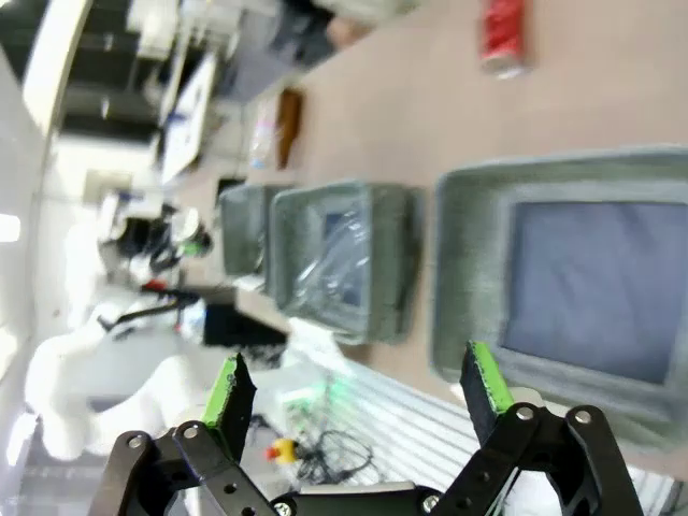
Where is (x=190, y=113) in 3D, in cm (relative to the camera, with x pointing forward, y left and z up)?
(210.2, 92.3, 91.3)

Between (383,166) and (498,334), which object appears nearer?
(498,334)

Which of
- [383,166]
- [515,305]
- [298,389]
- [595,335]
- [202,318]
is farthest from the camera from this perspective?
[202,318]

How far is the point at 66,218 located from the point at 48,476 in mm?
3705

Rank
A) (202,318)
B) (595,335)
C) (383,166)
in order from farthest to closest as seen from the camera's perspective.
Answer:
1. (202,318)
2. (383,166)
3. (595,335)

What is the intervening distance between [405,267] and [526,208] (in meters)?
0.190

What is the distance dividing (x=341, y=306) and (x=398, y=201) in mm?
243

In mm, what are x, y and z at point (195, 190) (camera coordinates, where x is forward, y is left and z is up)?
(2501, 1018, 509)

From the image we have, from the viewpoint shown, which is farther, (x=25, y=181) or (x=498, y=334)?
(x=25, y=181)

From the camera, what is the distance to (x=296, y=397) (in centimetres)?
98.7

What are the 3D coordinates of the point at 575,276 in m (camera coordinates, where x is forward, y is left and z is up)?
(0.344, -0.231, -0.011)

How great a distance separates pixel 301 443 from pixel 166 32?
5564 millimetres

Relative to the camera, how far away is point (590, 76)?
32.1 cm

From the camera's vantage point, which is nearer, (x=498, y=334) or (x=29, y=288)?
(x=498, y=334)

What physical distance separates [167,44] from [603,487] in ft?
19.831

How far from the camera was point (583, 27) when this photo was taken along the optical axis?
12.52 inches

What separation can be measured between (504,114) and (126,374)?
17.570 ft

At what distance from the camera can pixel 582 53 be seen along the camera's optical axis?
0.326m

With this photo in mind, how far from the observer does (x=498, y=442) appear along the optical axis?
0.092 metres

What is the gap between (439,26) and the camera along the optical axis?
504 millimetres

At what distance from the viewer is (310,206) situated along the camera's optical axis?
721 mm

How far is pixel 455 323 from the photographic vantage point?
1.392 feet

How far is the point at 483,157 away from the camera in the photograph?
1.474ft
